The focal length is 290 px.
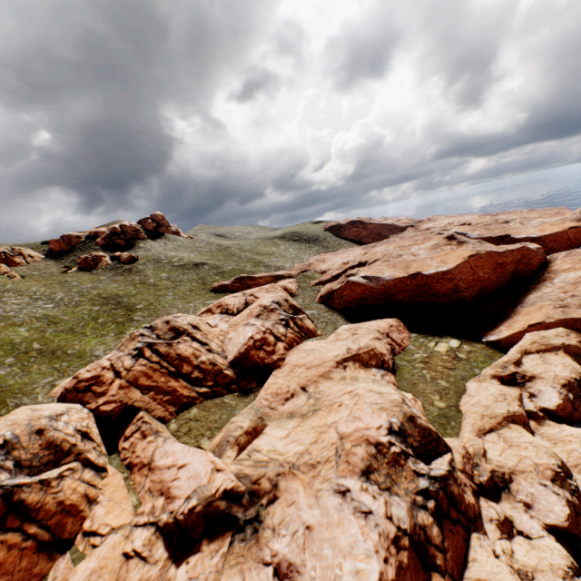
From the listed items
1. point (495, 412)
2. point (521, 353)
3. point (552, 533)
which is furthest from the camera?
point (521, 353)

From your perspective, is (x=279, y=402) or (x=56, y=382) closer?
(x=279, y=402)

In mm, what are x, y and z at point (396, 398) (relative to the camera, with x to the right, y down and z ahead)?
(8641, 8863, 23734)

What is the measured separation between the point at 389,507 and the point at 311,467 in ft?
19.9

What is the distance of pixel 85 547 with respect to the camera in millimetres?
19531

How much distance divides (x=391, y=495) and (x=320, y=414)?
9051 mm

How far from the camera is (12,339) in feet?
129

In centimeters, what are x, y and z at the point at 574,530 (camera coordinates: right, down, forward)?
(1909, 1616, 1955)

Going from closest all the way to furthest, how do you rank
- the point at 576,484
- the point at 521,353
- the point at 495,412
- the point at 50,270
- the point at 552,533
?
the point at 552,533 < the point at 576,484 < the point at 495,412 < the point at 521,353 < the point at 50,270

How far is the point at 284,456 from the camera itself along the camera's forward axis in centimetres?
2303

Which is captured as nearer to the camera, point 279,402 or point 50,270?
point 279,402

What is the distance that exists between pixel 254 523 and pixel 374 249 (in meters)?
67.6

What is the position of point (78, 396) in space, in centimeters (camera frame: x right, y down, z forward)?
(-2082, 1039, 2853)

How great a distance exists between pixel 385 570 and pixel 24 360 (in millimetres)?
44271

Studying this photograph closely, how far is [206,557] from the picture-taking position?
1831cm

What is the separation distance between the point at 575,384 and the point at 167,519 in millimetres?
37813

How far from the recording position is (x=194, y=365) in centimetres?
3291

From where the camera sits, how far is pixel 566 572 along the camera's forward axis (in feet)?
55.5

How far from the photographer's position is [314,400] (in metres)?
29.2

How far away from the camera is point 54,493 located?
2003 centimetres

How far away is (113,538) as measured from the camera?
19.7 metres

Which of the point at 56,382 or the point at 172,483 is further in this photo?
the point at 56,382

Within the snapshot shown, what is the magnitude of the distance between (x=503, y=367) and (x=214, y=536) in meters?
32.3
